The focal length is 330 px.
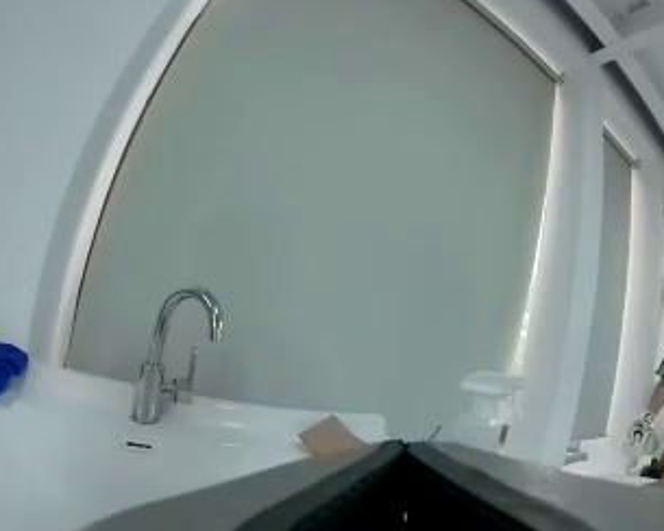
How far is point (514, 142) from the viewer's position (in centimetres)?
125.5

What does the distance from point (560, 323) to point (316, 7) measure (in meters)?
1.486

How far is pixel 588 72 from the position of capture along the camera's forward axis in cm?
130.6

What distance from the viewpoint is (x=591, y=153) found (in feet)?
4.040

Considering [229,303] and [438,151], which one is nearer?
[229,303]

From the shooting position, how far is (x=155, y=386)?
53.3 cm

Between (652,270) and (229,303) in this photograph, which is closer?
(229,303)

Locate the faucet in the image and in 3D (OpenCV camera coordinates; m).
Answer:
(149, 390), at (-0.324, 0.209, 0.528)

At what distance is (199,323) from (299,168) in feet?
1.591

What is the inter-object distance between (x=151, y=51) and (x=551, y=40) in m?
1.788

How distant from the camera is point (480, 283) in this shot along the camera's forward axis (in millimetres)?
1135

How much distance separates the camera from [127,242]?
750mm

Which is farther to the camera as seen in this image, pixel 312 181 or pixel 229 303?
pixel 312 181

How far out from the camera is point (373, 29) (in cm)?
102.3

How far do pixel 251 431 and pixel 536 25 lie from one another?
6.689 feet

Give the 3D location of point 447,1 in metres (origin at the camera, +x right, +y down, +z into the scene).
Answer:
(0.451, -1.191, 1.172)

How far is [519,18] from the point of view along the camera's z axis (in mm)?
1242

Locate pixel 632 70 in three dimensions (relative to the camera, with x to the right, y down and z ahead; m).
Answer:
(1.663, -1.199, 1.243)
